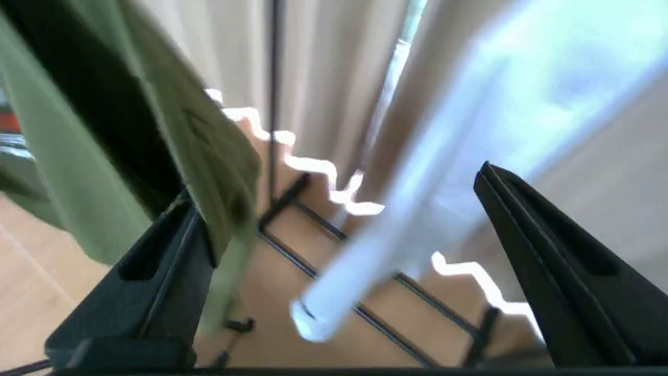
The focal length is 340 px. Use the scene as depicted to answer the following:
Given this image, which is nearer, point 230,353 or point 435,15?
point 435,15

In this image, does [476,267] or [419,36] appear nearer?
[419,36]

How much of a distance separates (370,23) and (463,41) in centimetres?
18.2

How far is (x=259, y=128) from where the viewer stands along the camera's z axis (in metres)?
1.214

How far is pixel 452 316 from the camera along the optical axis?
0.996 metres

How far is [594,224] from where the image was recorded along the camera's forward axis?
74.6cm

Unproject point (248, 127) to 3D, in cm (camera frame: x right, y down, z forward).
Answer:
(-31.4, -23.2, 126.3)

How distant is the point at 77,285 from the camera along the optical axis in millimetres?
905

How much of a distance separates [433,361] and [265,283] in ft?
1.712

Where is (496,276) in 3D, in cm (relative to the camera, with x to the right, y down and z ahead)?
(49.2, 25.9, 102.2)

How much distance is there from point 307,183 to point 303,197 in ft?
0.189

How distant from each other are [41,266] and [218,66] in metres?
0.754

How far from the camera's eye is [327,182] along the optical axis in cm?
117.3

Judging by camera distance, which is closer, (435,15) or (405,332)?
(435,15)

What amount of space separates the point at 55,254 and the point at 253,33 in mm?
824

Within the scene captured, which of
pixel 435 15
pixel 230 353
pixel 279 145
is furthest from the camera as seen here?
pixel 279 145

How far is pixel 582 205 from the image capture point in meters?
0.735

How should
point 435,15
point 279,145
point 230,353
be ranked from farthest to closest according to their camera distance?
point 279,145, point 230,353, point 435,15

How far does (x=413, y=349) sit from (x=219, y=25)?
1.041 m

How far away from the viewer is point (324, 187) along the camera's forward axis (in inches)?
45.76

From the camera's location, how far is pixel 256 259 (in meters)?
1.017

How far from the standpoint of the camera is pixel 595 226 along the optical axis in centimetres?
74.9

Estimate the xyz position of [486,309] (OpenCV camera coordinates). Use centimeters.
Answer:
(46.2, 35.9, 101.9)
